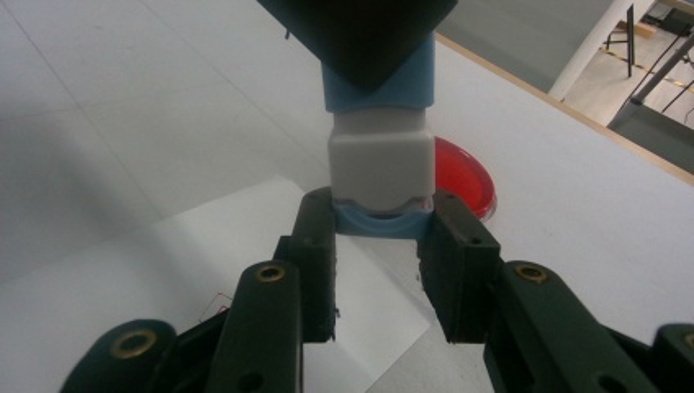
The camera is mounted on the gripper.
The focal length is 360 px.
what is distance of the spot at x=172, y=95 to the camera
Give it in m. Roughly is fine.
About 0.22 m.

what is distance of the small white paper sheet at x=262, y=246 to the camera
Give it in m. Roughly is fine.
About 0.16 m.

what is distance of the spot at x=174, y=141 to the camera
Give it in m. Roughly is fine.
About 0.19 m.

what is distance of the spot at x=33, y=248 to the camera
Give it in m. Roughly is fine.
About 0.13 m.

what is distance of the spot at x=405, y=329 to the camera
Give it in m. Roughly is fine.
About 0.15 m.

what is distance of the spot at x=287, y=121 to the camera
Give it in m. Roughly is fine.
About 0.23 m.

